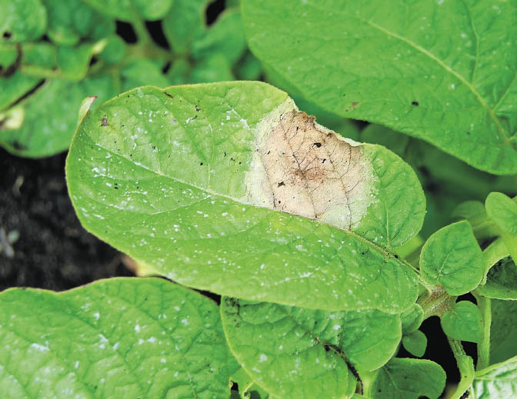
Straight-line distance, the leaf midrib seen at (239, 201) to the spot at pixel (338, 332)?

About 3.2 cm

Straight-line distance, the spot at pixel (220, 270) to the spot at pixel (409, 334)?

About 4.5 cm

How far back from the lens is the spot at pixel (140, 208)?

About 15.1 cm

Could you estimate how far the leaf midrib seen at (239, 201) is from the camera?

About 15.6 cm

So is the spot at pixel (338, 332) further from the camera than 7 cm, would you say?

Yes

